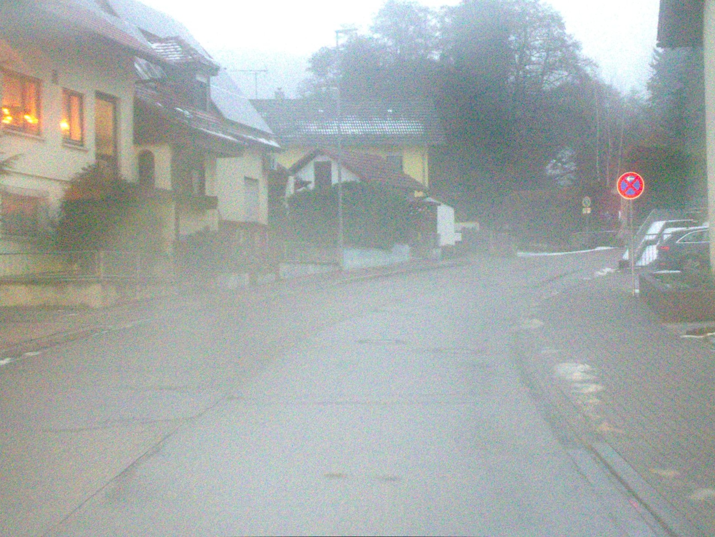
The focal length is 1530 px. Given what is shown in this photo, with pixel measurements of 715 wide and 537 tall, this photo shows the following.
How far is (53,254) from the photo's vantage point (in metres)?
34.1

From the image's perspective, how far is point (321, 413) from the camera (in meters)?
14.1

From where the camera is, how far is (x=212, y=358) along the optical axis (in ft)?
65.1

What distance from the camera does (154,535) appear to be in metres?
8.01

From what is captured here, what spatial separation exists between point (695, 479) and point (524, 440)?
244 centimetres

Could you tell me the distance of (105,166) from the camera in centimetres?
3703

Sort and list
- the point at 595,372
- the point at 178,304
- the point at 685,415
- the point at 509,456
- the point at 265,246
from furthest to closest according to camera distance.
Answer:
the point at 265,246
the point at 178,304
the point at 595,372
the point at 685,415
the point at 509,456

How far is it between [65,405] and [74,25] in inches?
878

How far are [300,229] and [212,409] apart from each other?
3786 centimetres

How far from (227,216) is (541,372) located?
25186mm

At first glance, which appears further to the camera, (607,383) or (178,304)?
(178,304)

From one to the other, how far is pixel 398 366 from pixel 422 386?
2.28m

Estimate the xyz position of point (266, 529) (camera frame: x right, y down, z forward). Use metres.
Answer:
(-0.49, 1.38, 8.16)

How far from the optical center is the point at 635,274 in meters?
34.0

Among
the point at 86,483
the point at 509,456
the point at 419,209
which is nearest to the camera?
the point at 86,483

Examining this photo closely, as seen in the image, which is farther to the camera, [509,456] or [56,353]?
[56,353]

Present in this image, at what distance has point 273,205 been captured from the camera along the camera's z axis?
51.1 metres

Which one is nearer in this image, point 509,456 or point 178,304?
point 509,456

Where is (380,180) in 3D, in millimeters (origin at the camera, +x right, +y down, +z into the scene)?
(995, -3772, 66045)

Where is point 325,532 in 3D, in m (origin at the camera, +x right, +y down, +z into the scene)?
(-0.17, 1.39, 8.16)

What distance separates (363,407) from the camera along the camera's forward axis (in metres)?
14.1

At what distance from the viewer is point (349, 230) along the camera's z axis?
51.6 metres

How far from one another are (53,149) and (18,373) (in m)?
16.9
